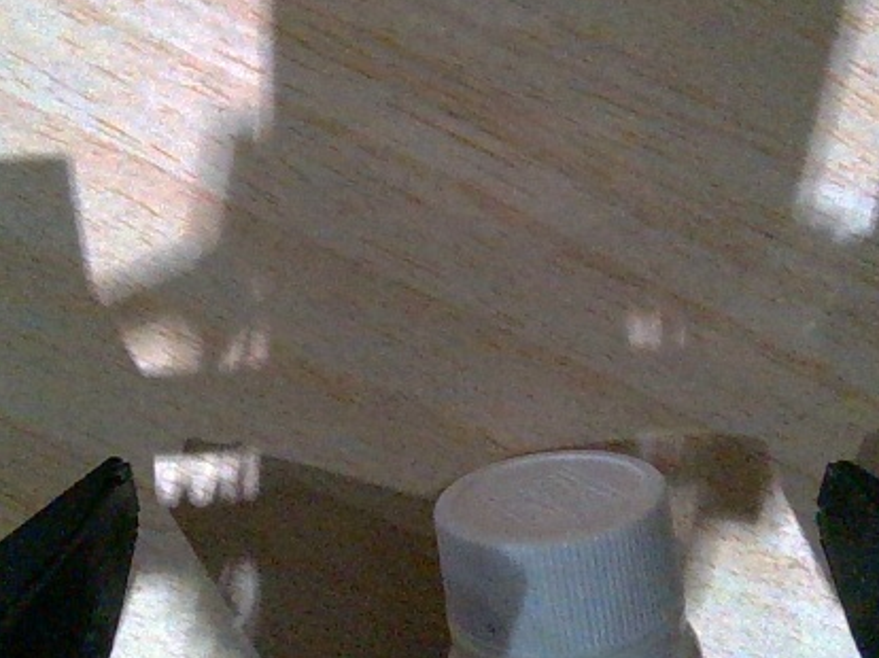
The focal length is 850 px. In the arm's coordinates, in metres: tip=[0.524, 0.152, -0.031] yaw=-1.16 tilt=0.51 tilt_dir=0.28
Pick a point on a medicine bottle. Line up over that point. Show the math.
Medicine bottle: pixel (557, 557)
Spot straight below the gripper: (469, 487)
Error right in the image ≈ 0.008 m
Error up in the image ≈ -0.006 m
Image right, in the arm's axes = (cos(yaw), sin(yaw)) = (cos(-1.16), sin(-1.16)) = (0.399, -0.917)
Image up, in the arm's axes = (-sin(yaw), cos(yaw)) = (0.917, 0.399)
Move = error right * image right + error up * image up = 0.008 * (0.399, -0.917) + (-0.006) * (0.917, 0.399) = (-0.002, -0.010) m
New position = tip + move = (0.524, 0.152) + (-0.002, -0.010) = (0.522, 0.142) m
Distance to move = sqrt((-0.002)^2 + (-0.010)^2) = 0.010 m
Lined up to begin with (within 0.02 m)? 0.010 < 0.02, so yes
